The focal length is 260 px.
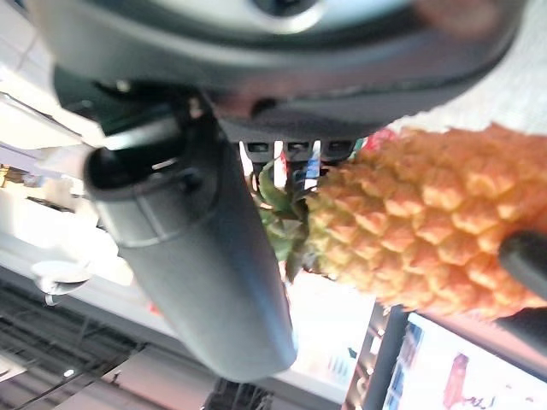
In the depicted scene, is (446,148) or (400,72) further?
(446,148)

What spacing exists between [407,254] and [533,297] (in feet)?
0.194

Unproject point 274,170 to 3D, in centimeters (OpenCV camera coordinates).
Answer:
(0.2, -2.5, 15.4)

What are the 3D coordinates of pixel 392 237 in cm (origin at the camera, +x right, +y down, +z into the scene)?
(6.0, 1.3, 12.6)

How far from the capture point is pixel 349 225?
0.449 ft

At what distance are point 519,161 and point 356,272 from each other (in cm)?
8.9

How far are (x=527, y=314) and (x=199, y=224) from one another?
0.704 ft

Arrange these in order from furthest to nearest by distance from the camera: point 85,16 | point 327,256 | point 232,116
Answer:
point 327,256 → point 232,116 → point 85,16

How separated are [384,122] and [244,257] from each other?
0.053 meters

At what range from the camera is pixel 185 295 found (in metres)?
0.066

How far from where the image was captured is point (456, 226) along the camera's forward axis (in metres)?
0.116

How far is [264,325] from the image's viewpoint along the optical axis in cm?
7.7

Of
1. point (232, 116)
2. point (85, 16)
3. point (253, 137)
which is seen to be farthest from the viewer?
point (253, 137)

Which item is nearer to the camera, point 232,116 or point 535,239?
point 232,116

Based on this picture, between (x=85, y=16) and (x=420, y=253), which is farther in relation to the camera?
(x=420, y=253)

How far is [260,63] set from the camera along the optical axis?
0.047 m

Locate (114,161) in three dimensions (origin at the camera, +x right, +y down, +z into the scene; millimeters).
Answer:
(-33, -11, 55)

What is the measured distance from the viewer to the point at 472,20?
0.041 meters

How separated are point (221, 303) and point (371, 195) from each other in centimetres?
9.6

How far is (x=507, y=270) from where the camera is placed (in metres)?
0.110

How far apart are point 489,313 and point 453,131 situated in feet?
0.304

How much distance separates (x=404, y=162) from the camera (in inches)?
4.96

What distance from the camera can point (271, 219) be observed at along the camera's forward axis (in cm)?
16.8
